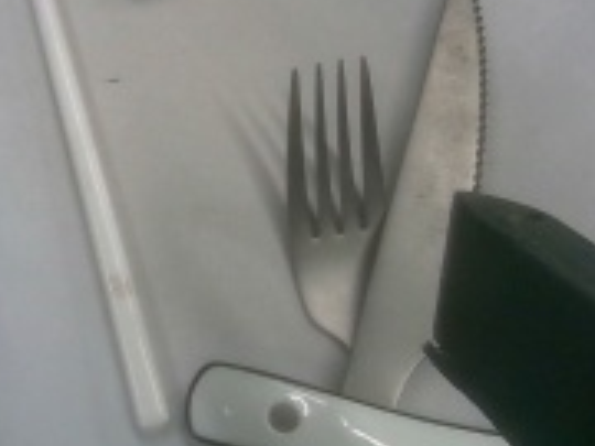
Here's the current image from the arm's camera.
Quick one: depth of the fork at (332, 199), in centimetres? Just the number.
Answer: 17.9
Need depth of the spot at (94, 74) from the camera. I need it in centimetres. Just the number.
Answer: 17.6
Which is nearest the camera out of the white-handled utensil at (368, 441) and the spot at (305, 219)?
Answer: white-handled utensil at (368, 441)
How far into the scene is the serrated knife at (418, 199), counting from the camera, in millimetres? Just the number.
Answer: 175
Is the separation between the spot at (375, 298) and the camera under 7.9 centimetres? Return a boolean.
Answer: false
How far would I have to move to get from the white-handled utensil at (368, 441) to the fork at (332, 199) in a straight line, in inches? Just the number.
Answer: 2.2
